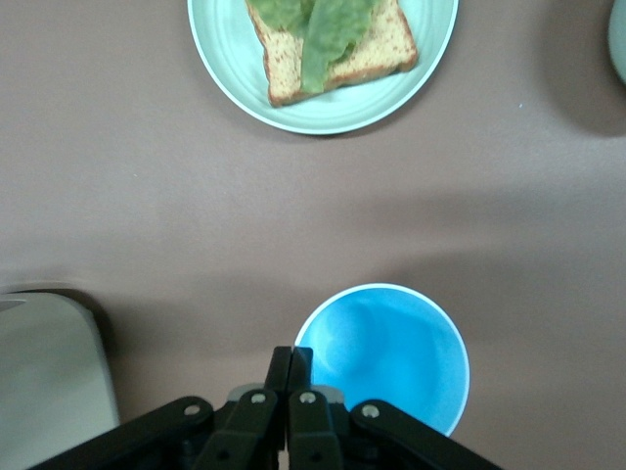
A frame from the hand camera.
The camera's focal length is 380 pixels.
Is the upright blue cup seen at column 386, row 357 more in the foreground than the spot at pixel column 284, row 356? No
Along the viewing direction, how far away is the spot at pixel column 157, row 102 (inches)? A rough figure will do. Around 12 in
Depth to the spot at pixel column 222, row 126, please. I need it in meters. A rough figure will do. Around 0.32 m
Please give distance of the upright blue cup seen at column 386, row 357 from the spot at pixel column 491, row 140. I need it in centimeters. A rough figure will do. Around 20 cm
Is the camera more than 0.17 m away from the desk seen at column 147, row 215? Yes
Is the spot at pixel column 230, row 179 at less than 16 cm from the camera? No
